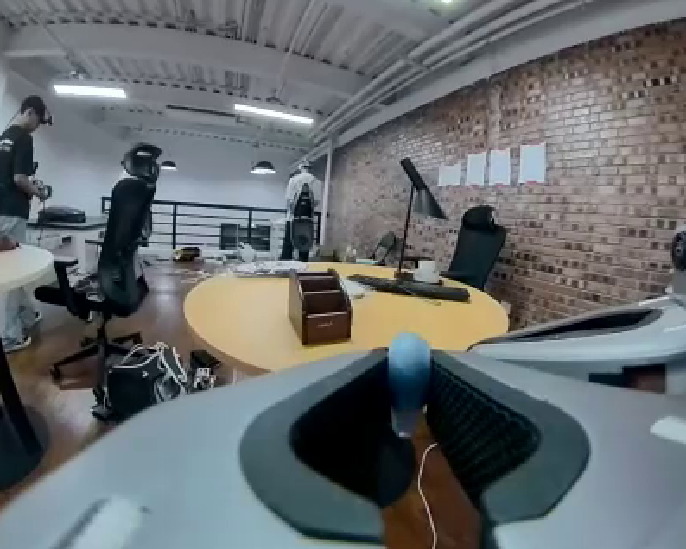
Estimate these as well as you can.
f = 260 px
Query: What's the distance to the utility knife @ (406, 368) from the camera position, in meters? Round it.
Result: 0.11 meters from the camera.
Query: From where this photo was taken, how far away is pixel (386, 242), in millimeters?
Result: Roughly 3190 millimeters.
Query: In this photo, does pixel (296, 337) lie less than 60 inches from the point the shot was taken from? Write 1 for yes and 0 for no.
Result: 1
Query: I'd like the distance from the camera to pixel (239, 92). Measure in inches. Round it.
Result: Roughly 154 inches.
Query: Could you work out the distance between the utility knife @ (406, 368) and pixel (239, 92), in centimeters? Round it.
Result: Roughly 531 centimeters in a straight line.
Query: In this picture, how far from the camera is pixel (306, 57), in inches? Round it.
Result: 108 inches from the camera.
